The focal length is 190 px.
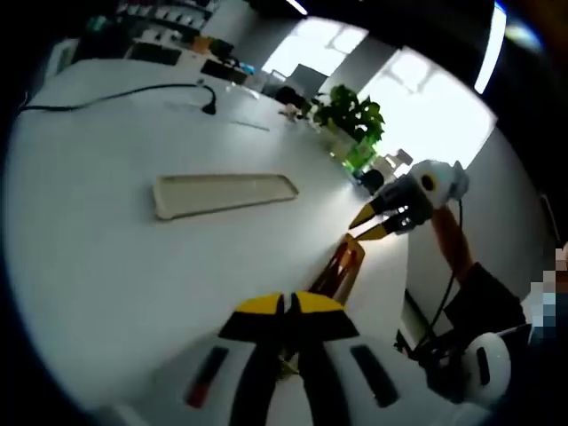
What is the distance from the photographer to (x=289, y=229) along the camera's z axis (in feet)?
0.83

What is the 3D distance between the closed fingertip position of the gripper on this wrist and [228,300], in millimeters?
56

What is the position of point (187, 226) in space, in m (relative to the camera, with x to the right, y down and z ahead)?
(-0.098, 0.017, 0.159)

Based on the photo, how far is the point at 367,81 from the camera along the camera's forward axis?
1.94 m

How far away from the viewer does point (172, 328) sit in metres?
0.09

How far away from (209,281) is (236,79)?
10.113 ft

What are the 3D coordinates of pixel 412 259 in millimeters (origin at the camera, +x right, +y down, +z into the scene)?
(1534, 636, 1911)

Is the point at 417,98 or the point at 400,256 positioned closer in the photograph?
the point at 400,256

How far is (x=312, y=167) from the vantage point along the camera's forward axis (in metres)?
0.51

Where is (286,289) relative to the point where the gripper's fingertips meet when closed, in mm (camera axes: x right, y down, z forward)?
(-2, 32, 53)

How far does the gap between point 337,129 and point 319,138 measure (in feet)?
0.32

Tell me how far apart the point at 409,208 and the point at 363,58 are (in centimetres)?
287.8

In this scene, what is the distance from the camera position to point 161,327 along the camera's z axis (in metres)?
0.09

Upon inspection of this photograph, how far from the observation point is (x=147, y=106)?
23.6cm

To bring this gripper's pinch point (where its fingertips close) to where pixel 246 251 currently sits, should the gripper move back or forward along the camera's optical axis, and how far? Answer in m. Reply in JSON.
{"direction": "forward", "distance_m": 0.059}

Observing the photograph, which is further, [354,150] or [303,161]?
[354,150]

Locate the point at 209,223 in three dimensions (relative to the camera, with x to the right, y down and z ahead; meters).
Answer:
(-0.083, 0.015, 0.178)

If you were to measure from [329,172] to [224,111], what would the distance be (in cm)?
36.6

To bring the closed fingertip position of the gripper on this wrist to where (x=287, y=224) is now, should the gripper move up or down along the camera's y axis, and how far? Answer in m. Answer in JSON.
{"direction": "up", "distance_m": 0.030}

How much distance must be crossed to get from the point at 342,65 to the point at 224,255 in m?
3.03

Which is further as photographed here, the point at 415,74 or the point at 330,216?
the point at 415,74

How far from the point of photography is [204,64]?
1.74 meters

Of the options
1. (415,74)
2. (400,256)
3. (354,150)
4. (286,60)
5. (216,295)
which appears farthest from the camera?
(286,60)

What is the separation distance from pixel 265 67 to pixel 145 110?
12.544ft

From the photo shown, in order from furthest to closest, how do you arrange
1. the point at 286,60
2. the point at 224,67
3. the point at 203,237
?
the point at 286,60 → the point at 224,67 → the point at 203,237

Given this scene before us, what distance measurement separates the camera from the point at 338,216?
0.38 metres

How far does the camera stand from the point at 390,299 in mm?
279
